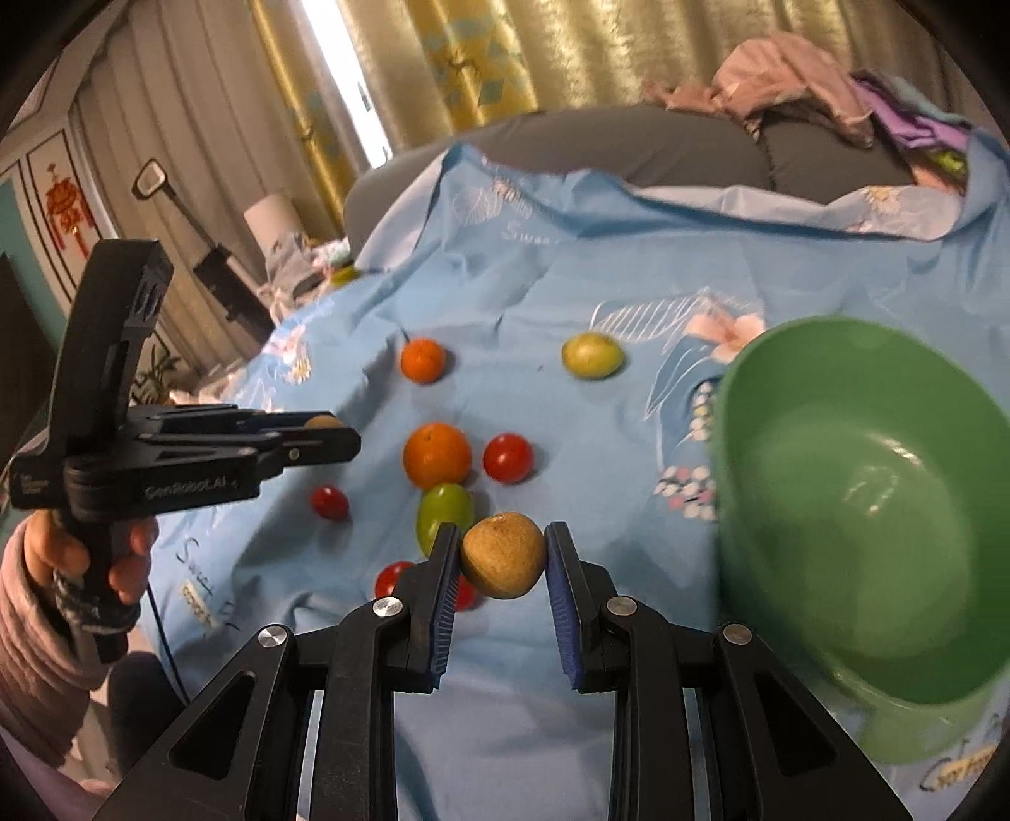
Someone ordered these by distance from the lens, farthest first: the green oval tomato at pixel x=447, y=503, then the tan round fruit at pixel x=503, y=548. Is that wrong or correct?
Correct
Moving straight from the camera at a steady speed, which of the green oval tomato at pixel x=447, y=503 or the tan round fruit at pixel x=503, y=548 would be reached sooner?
The tan round fruit
